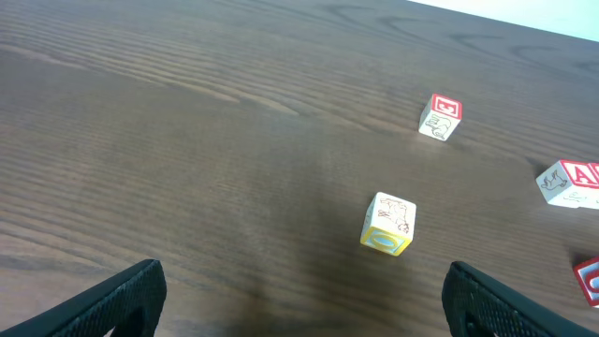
the picture block seen at (568, 182) ahead of fingertips along the tool axis - 16.0 cm
the picture block seen at (568, 182) lateral position vs fingertips - 23.3 cm to the right
